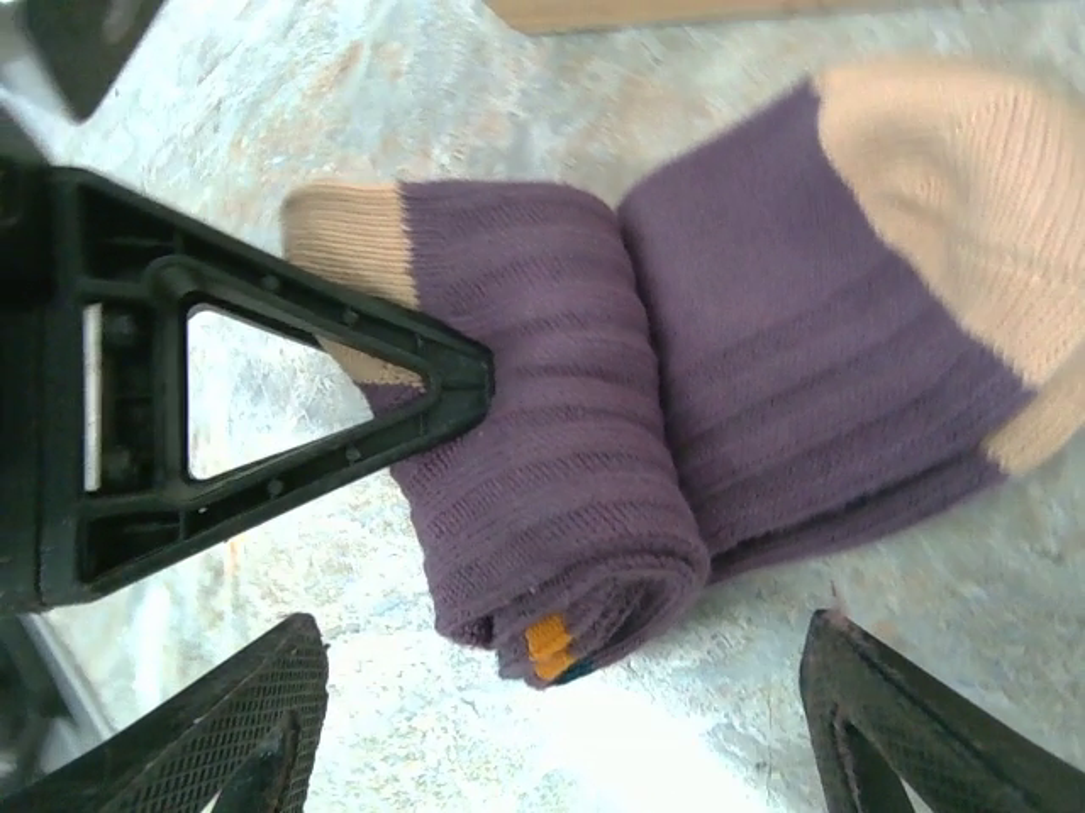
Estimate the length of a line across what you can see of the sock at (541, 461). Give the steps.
Physical size ≈ 9.9 cm
Edges: (429, 183), (620, 656)
Size in pixels = √((620 - 429)² + (656 - 183)²) = 510 px
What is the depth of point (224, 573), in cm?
23.9
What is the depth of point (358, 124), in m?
0.25
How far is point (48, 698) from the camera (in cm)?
29.5
